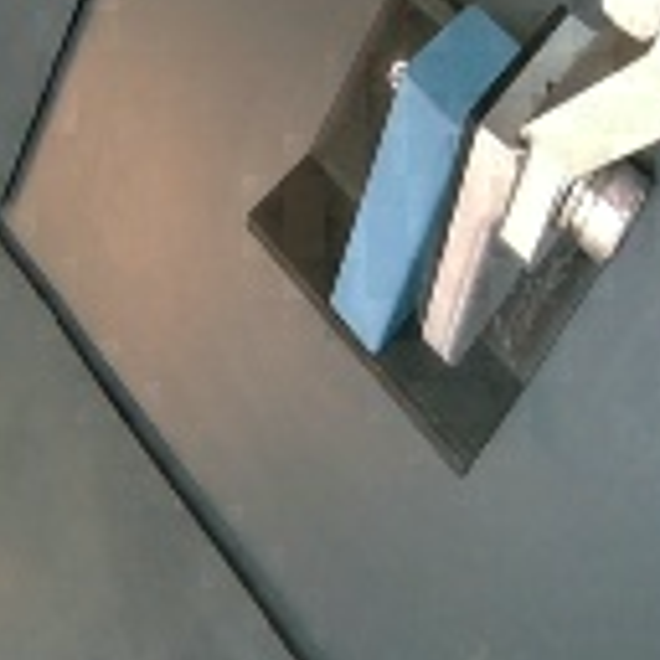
**Question:** What's the camera depth reading for the point at column 425, row 389? No need to be exact. Don't use digits.
**Answer:** thirty-three centimetres

**Question:** From where this photo was taken, how far away is the point at column 172, row 260? No need to be exact. Don't use digits.
**Answer:** forty-one centimetres

**Question:** Determine the distance from the point at column 74, row 306 to the point at column 533, row 440. No need to be exact. Don't use digits.
**Answer:** twenty-five centimetres

**Question:** I'd like the distance from the camera to the point at column 59, row 435. No need to be exact. Don't use digits.
**Answer:** forty-one centimetres

**Question:** does the point at column 533, row 440 sit further than 50 centimetres away from the lens
Return a boolean.
**Answer:** false

**Question:** How far back from the lens is the point at column 487, row 585? No need to be exact. Don't use digits.
**Answer:** thirty-six centimetres

**Question:** what's the real distance the point at column 239, row 317 to the point at column 59, row 435
No need to be exact. Don't use digits.
**Answer:** eleven centimetres

